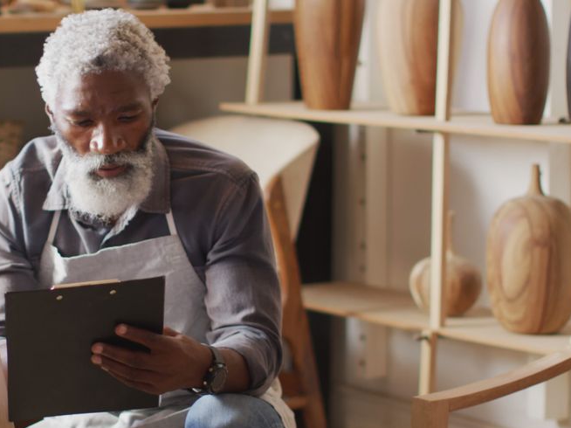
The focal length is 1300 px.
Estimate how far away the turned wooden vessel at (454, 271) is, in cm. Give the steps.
Edges: (448, 211), (447, 317)
Real size ≈ 23.8 cm
Size in the image = √((448 − 447)² + (317 − 211)²) = 106 px
Distance from the camera = focal length × real size ÷ size in the image = 1300 × 23.8 ÷ 106 = 291.9 cm
